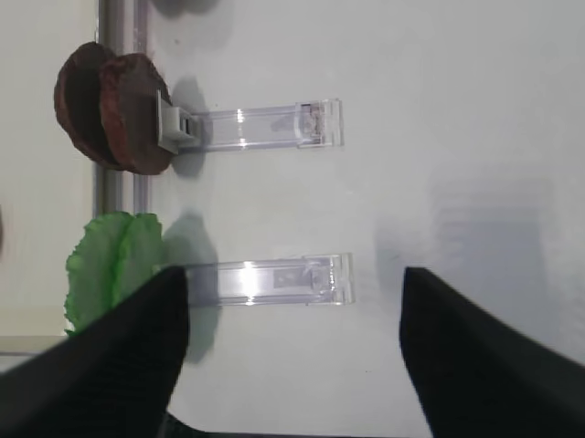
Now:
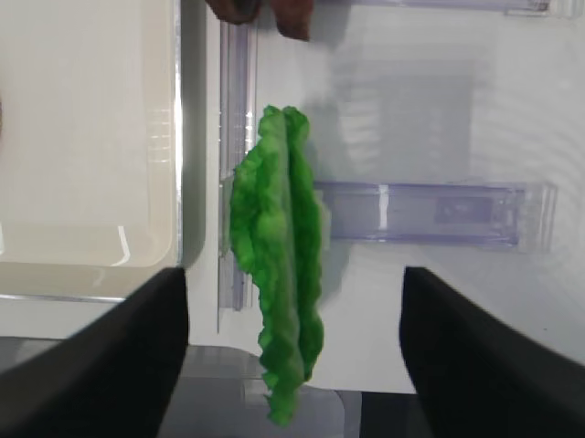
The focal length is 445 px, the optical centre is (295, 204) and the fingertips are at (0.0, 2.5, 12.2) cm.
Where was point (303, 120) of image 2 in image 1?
[154, 221]
